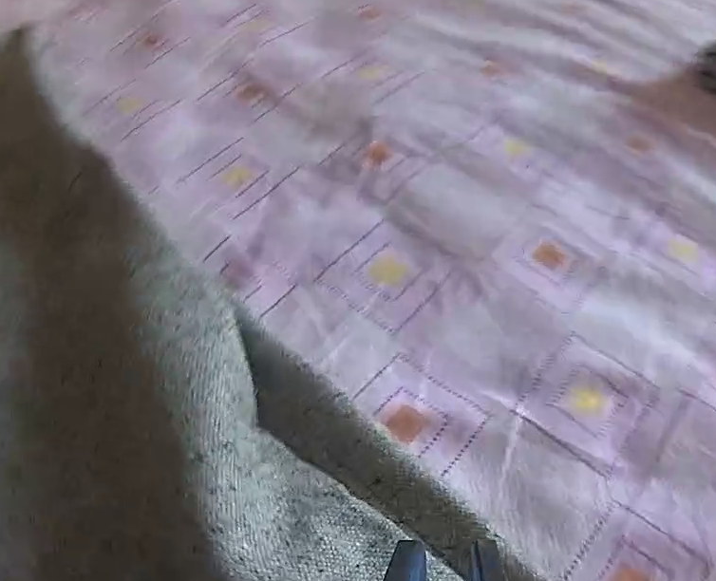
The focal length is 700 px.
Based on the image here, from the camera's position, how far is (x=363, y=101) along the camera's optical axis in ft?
1.021

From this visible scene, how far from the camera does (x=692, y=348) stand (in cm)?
22.6

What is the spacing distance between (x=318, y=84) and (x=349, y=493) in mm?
211

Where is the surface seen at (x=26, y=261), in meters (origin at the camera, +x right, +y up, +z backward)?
(-0.125, 0.015, -0.247)

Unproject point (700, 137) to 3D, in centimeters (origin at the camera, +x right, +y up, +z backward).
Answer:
(15.5, 7.6, -29.7)

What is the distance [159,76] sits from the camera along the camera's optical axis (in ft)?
1.093

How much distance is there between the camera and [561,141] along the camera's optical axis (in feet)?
0.960

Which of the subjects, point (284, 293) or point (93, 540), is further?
point (284, 293)

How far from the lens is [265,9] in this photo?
368mm

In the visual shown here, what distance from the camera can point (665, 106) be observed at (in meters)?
0.310

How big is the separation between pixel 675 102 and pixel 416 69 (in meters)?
0.126

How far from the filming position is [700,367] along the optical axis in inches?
8.68

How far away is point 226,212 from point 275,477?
0.128 m

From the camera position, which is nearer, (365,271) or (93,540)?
(93,540)

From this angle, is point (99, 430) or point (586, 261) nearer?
point (99, 430)

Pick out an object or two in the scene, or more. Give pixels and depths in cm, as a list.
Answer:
- bed [551,192]: 27.3 cm

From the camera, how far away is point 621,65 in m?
0.331

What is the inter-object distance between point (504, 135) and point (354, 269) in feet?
0.320
